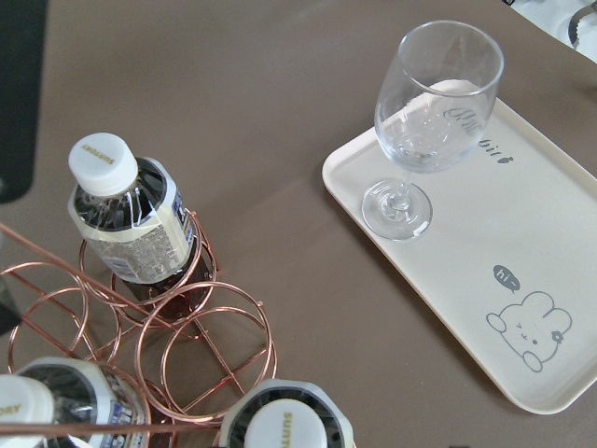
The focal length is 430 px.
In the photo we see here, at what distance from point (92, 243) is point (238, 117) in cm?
28.6

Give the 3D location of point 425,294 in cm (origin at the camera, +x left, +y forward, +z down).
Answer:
(-11.5, 39.2, 6.5)

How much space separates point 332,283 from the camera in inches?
15.93

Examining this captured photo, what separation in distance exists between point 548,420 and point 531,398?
0.02 m

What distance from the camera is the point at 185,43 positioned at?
1.811ft

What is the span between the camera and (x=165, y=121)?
497 millimetres

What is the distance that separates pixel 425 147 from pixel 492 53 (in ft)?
0.22

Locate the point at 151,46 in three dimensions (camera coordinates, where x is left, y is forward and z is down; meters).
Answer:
(0.190, 0.552, -0.226)

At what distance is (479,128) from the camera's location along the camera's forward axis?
27.9cm

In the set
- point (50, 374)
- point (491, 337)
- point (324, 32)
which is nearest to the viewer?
point (50, 374)

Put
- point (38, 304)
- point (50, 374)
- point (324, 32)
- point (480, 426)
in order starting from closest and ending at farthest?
1. point (50, 374)
2. point (480, 426)
3. point (38, 304)
4. point (324, 32)

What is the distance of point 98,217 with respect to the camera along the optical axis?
0.780 feet

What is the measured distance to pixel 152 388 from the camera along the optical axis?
36.6 centimetres

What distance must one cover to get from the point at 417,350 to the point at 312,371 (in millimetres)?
93

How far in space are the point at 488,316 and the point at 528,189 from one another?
5.71 inches

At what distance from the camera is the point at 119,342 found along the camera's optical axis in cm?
38.9

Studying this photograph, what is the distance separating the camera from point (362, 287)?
1.318ft

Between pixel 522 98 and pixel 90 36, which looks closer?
pixel 522 98

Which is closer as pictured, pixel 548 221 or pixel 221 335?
pixel 221 335

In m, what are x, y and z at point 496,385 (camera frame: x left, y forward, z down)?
(-0.162, 0.355, 0.134)

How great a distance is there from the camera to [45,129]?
0.50 metres

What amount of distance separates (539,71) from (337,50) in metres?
0.24

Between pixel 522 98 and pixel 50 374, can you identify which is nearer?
pixel 50 374
